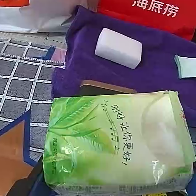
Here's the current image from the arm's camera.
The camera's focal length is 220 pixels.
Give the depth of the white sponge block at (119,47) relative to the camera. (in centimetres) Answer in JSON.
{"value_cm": 38.1}
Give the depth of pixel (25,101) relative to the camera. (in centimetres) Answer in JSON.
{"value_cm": 32.1}
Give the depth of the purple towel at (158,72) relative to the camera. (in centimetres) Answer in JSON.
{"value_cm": 41.5}
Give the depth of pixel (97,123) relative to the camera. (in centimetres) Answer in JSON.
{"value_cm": 11.3}
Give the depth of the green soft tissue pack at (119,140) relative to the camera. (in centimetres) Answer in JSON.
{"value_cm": 10.7}
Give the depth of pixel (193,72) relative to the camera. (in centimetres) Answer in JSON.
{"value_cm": 40.6}
